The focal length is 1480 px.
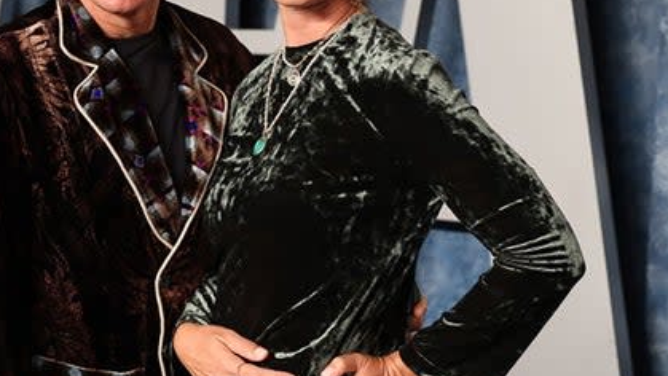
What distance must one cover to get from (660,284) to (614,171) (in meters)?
0.31

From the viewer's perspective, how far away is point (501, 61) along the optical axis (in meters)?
3.79

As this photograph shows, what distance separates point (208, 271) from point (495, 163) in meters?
0.45

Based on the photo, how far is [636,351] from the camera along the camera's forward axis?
381 cm

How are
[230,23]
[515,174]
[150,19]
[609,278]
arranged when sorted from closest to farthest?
[515,174]
[150,19]
[609,278]
[230,23]

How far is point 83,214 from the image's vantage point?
1838 millimetres

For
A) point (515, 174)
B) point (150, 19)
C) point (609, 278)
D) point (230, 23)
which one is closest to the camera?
point (515, 174)

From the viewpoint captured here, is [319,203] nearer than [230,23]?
Yes

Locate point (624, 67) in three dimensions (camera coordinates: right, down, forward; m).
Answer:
(0.73, -0.31, 3.77)

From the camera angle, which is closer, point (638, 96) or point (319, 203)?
point (319, 203)

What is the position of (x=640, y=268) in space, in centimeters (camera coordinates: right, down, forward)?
(77, 20, 379)

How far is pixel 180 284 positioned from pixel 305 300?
0.38 meters

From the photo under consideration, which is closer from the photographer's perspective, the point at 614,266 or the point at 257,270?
the point at 257,270

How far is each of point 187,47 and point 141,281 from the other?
13.4 inches

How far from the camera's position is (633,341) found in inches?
150

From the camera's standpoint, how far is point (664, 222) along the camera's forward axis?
3.72 m

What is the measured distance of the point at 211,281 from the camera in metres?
1.65

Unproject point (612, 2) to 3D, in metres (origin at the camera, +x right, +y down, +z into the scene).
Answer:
(0.71, -0.47, 3.78)

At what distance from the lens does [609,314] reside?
369cm

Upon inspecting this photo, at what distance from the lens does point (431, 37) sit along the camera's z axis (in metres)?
4.08

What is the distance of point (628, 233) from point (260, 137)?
2.37 metres

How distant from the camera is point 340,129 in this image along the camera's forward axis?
148 centimetres

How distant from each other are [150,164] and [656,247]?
2.14 metres
